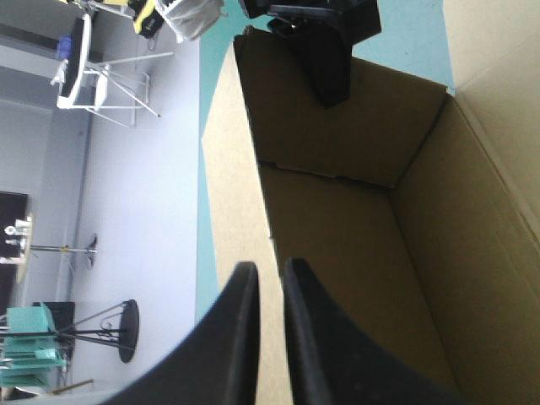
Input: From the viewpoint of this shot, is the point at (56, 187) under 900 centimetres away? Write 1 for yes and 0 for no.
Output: 1
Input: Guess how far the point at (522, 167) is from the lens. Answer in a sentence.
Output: I'd say 29 centimetres.
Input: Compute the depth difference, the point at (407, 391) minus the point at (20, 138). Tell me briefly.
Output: Roughly -363 centimetres.
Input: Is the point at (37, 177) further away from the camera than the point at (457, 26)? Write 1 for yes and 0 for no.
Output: 1
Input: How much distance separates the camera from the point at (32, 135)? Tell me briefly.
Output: About 375 centimetres.
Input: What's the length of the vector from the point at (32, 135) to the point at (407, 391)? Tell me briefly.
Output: Somewhere around 427 centimetres.
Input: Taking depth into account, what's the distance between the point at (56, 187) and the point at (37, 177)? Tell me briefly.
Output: Estimated: 18 centimetres.
